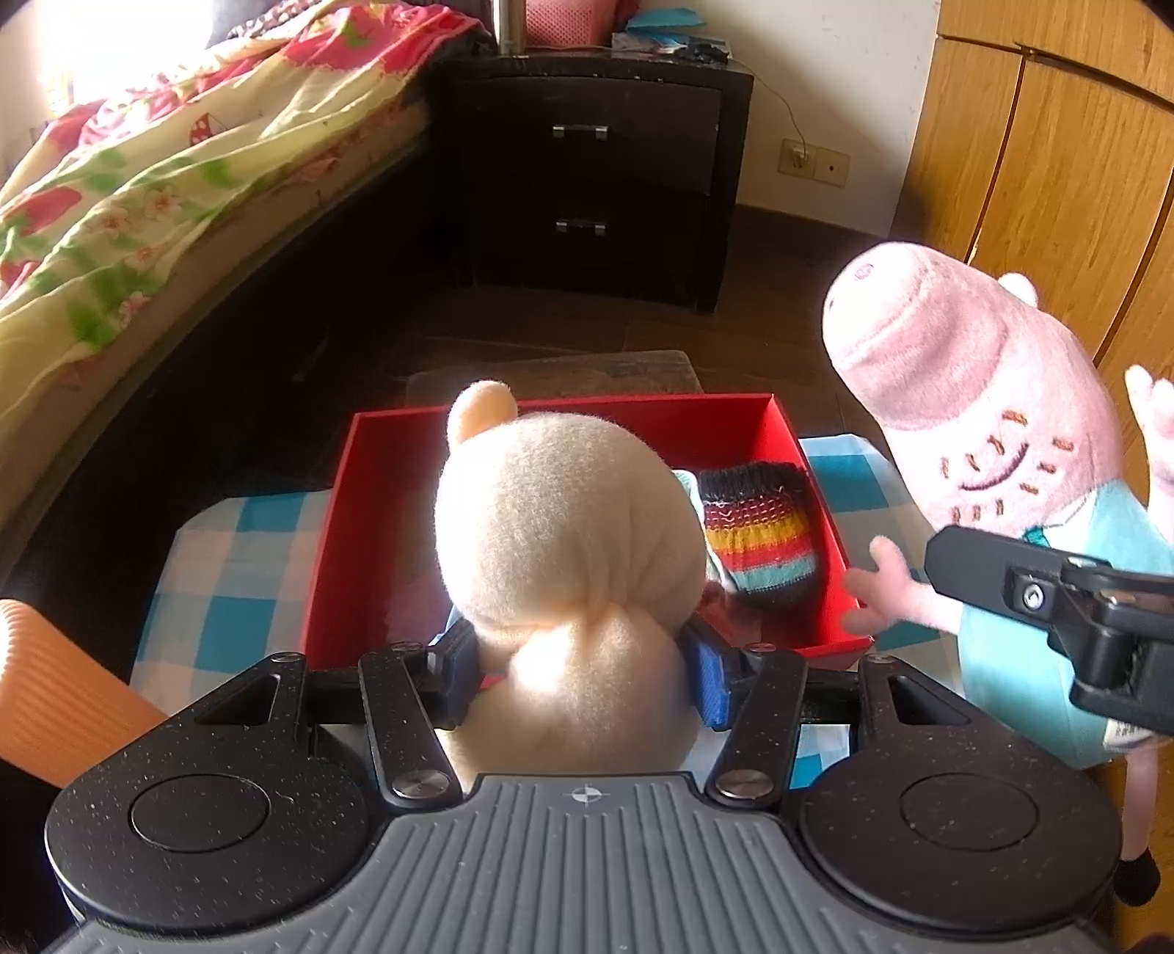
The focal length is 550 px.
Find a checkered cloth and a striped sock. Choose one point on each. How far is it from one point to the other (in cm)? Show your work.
Checkered cloth: pixel (230, 597), depth ≈ 31.3 cm
Striped sock: pixel (756, 505), depth ≈ 28.0 cm
Gap in the image plane ≈ 33.7 cm
Depth gap = 31.3 - 28.0 = 3.3 cm
Total distance = √(gap in the image plane² + depth gap²) = √(33.7² + 3.3²) = 33.9 cm
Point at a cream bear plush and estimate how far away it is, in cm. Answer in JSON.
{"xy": [569, 538], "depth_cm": 10.6}
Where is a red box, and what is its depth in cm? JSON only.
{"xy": [393, 455], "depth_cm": 34.7}
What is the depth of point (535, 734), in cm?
9.9
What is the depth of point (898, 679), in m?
0.080
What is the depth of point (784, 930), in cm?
3.8
